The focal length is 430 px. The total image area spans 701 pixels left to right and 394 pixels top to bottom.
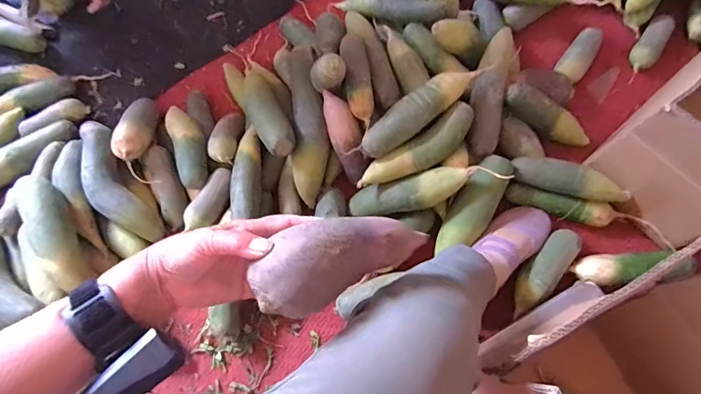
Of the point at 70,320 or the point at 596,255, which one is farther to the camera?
the point at 596,255

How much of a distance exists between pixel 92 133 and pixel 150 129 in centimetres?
9.6

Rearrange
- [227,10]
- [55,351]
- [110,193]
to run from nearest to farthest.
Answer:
[55,351] < [110,193] < [227,10]

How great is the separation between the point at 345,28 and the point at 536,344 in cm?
61.0

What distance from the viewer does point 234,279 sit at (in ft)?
1.274

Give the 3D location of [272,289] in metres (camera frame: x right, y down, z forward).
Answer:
(-0.059, 0.069, 0.322)

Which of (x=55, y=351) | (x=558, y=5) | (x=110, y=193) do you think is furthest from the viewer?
(x=558, y=5)

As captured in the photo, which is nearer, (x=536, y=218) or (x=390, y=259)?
(x=390, y=259)

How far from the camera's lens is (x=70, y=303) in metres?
0.327

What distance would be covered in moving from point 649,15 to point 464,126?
0.498 metres

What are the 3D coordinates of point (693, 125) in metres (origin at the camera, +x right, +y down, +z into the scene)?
(0.427, -0.089, 0.537)

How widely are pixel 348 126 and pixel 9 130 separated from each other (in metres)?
0.651

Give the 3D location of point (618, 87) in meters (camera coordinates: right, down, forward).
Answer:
(0.536, -0.219, 0.863)

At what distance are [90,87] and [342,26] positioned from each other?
21.06 inches

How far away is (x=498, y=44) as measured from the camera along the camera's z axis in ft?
2.439

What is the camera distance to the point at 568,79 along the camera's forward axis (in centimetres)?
82.7

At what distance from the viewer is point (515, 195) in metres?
0.752

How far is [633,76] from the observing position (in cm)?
85.5

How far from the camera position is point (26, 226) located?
2.275ft

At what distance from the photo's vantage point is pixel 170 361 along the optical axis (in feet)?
1.068

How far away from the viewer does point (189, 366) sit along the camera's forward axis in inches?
28.16

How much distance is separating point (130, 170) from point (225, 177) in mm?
160

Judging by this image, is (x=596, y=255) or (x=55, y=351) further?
(x=596, y=255)
